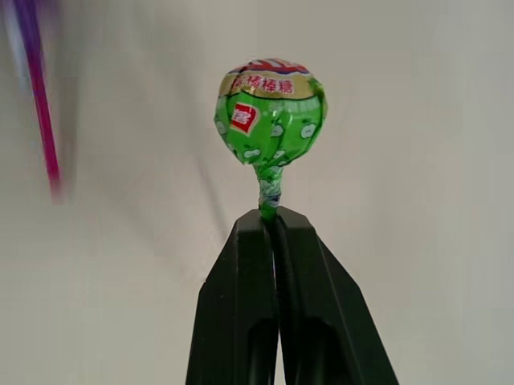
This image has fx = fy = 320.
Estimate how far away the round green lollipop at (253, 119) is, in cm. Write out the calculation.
Actual size ≈ 2.8 cm
Endpoints: (218, 99), (307, 151)
Apparent size = √((307 - 218)² + (151 - 99)²) = 103 px
Depth = focal length · actual size / apparent size = 320 · 2.8 / 103 = 8.7 cm
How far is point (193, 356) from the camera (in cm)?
5.6
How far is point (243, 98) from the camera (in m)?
0.08
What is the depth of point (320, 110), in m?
0.08
